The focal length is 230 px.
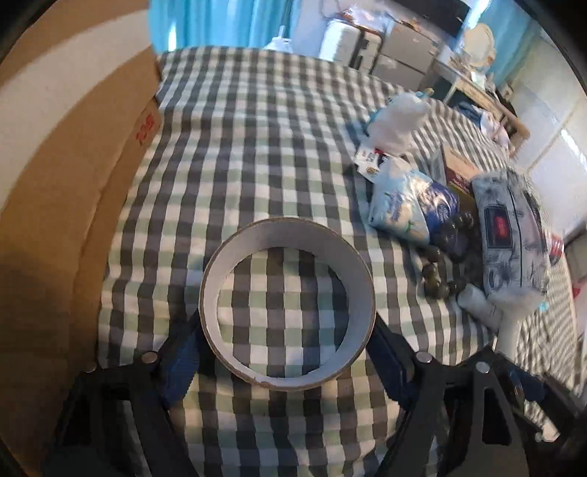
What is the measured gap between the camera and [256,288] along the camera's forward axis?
0.116 meters

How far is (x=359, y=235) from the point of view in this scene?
14.5 centimetres

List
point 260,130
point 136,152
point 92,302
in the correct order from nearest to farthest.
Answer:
point 92,302 < point 136,152 < point 260,130

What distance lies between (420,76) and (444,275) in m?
1.717

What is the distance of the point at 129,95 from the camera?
8.4 cm

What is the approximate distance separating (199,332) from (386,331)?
0.083 meters

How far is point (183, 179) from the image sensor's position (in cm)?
13.8

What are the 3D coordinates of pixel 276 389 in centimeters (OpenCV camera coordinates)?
(-0.6, 5.7, 7.2)

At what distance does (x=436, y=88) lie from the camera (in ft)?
4.262

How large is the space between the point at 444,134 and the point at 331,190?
0.231m

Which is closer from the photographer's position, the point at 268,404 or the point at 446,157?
the point at 268,404

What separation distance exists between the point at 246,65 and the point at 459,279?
29.4cm

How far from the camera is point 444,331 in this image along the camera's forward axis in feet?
0.406

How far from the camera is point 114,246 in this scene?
0.353ft

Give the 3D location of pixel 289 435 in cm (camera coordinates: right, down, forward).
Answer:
(-0.1, 9.9, 8.3)

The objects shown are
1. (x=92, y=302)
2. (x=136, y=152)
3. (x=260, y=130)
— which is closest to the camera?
(x=92, y=302)

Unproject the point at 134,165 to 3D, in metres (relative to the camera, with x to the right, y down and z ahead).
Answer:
(-0.110, -0.053, 0.124)

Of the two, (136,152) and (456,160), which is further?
(456,160)

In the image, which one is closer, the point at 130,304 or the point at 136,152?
the point at 130,304

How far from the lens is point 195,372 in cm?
8.0

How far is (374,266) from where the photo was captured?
137 millimetres

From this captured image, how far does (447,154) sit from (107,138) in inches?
10.36

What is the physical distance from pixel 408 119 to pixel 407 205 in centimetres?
8.4
